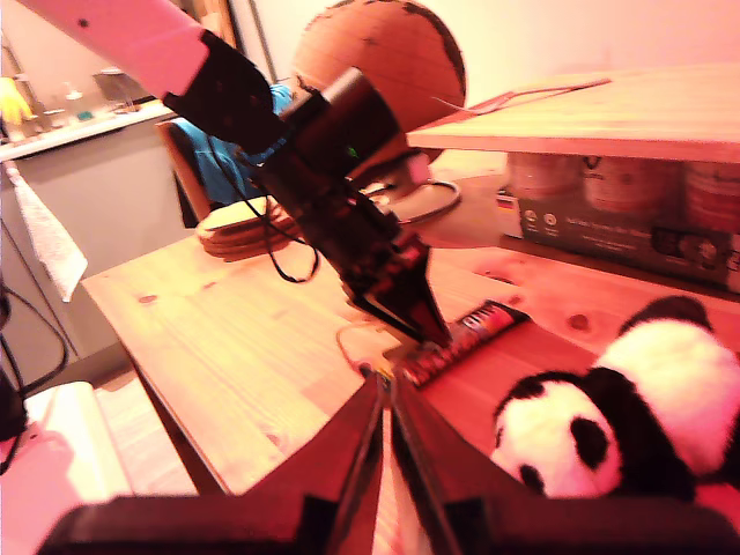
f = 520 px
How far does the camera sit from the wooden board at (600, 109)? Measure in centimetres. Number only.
53.6
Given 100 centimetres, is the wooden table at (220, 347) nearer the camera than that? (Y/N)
Y
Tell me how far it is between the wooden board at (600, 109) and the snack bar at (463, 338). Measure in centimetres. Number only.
28.4
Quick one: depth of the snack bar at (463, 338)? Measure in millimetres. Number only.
449
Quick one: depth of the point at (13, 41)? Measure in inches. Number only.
70.9
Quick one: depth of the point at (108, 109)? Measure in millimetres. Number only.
2024
